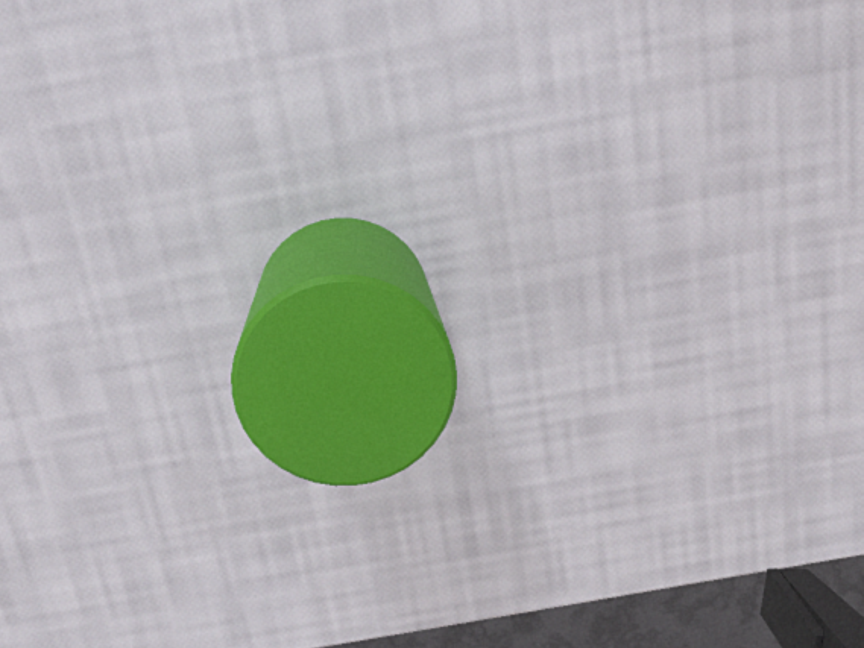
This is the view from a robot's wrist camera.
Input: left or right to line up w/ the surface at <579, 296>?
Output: Right
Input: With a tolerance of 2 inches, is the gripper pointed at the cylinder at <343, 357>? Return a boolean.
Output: True
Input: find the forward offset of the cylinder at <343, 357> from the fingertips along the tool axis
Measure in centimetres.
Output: ~3.8 centimetres
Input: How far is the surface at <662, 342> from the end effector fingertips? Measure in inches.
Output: ~4.6 inches
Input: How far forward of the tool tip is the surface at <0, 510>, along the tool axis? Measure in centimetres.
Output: ~8.9 centimetres
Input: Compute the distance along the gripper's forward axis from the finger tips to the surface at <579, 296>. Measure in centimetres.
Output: ~9.5 centimetres
